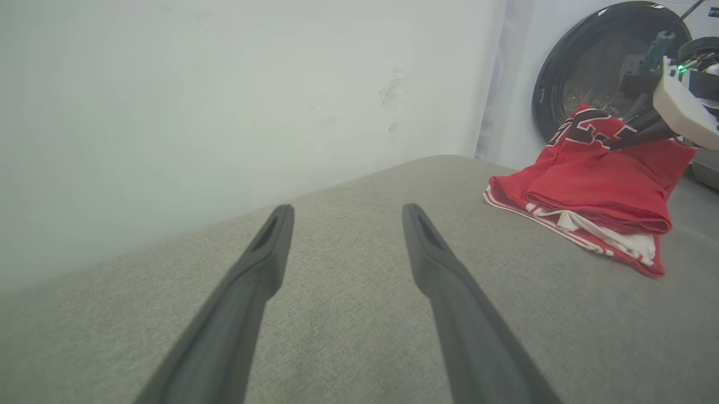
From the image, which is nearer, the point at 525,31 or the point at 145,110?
the point at 145,110

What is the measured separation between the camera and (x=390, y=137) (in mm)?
786

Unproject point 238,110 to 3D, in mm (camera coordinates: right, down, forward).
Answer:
(-219, -149, 498)

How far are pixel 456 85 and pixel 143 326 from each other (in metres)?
0.974

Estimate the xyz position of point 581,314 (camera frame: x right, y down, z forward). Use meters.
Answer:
(0.188, 0.104, 0.228)

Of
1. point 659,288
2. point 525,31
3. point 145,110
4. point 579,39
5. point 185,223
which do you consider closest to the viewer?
point 659,288

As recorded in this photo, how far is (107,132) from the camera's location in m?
0.390

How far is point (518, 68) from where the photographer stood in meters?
0.980

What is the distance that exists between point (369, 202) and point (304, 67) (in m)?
0.329

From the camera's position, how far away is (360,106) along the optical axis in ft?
2.229

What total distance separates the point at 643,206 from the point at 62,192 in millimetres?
743

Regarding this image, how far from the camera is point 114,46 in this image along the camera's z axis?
1.194ft

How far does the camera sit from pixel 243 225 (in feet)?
1.162

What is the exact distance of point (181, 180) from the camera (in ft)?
1.556

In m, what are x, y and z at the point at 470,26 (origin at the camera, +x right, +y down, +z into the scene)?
(0.344, -0.518, 0.850)

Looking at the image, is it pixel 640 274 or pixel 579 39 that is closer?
pixel 640 274

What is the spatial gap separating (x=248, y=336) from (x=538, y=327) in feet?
0.766

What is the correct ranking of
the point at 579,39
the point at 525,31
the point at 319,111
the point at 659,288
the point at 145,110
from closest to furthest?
the point at 659,288, the point at 145,110, the point at 319,111, the point at 579,39, the point at 525,31

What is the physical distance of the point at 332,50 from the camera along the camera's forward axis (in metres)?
0.578

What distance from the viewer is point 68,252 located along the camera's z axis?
0.402 meters

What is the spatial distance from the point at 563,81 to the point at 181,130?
43.11 inches

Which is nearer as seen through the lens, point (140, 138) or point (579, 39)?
point (140, 138)

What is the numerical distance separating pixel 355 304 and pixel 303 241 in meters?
0.108
